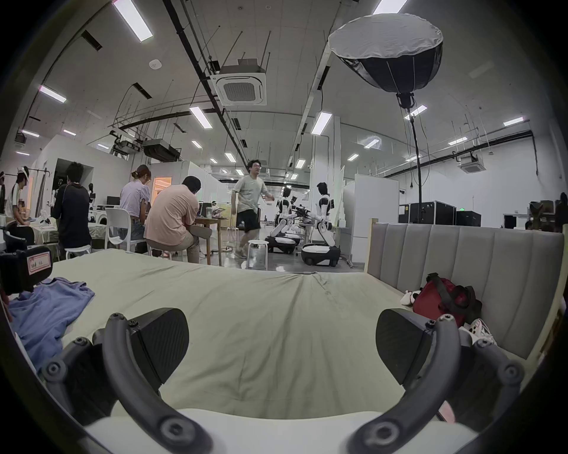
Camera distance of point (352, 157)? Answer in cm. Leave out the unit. 670.7
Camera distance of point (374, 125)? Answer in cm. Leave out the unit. 543.7
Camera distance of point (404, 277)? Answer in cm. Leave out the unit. 67.5
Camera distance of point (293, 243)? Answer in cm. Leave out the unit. 375.7
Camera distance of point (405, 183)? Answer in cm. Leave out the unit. 628.0
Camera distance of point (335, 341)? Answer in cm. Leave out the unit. 38.1
